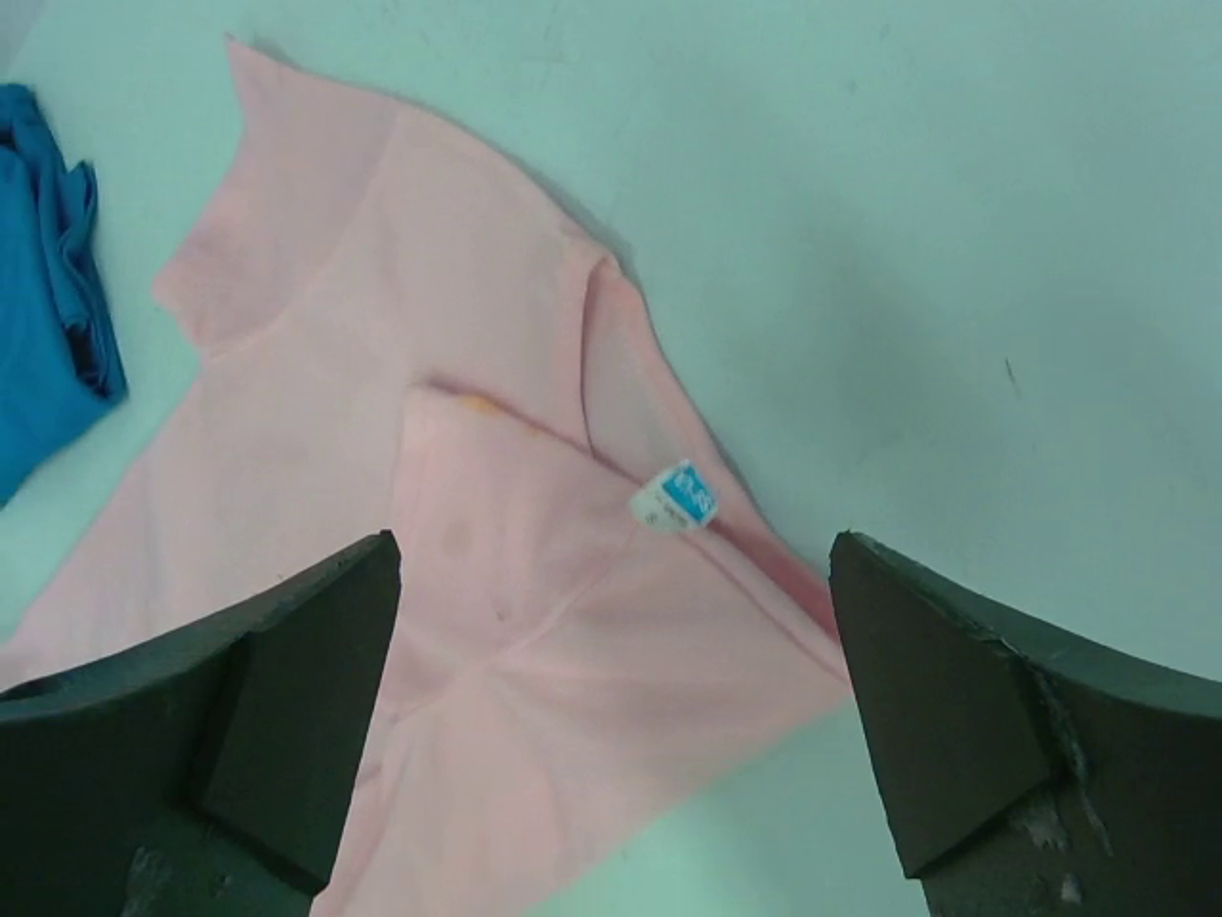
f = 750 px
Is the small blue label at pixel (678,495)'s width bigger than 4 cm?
No
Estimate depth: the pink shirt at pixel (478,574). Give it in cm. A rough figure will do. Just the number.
33
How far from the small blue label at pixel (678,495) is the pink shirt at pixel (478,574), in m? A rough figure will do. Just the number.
0.11
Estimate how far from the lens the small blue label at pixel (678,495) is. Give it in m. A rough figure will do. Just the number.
0.28
